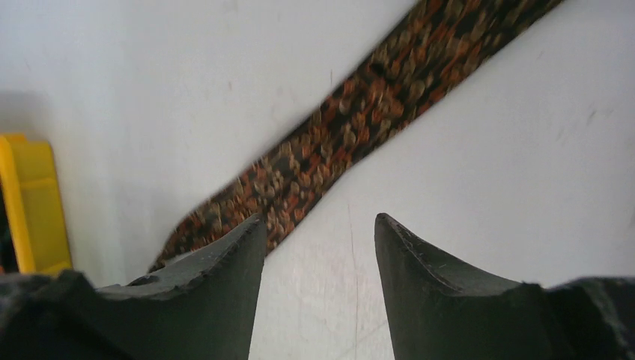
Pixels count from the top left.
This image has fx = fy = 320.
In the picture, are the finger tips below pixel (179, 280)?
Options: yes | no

no

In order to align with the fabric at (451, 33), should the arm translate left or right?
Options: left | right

right

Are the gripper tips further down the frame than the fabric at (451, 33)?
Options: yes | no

yes

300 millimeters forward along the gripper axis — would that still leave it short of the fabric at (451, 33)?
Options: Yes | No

No

